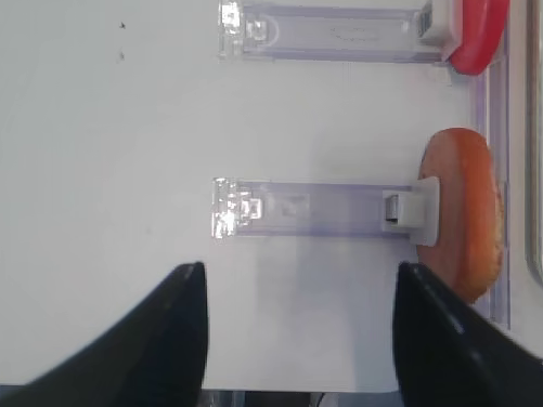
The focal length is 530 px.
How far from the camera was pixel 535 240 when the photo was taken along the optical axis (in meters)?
0.329

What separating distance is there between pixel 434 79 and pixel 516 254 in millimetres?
123

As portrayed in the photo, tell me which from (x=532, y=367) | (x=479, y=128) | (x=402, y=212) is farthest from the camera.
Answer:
(x=479, y=128)

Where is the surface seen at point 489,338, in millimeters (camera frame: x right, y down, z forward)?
(35, 21, 85)

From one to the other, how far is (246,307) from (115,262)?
0.086 m

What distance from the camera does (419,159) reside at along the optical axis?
13.31 inches

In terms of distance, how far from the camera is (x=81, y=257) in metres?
0.339

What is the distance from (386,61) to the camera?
337mm

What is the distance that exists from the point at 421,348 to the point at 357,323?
0.804ft

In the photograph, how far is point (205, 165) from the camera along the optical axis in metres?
0.338

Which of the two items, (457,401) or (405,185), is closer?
(457,401)

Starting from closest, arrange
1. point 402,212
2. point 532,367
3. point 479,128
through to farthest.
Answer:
point 532,367
point 402,212
point 479,128

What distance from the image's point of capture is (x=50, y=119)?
340 mm

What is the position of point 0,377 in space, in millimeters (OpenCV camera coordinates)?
(-162, 104, 340)

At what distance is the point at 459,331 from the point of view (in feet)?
0.286

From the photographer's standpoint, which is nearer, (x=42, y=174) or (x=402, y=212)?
(x=402, y=212)

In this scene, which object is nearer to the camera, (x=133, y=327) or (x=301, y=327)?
(x=133, y=327)

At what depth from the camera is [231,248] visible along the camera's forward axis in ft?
1.110

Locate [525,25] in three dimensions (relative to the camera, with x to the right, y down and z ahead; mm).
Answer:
(166, -116, 335)

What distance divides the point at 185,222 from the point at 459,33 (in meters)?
0.199

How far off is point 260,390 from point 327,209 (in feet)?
0.390

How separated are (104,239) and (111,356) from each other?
0.884ft

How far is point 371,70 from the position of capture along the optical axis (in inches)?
13.29
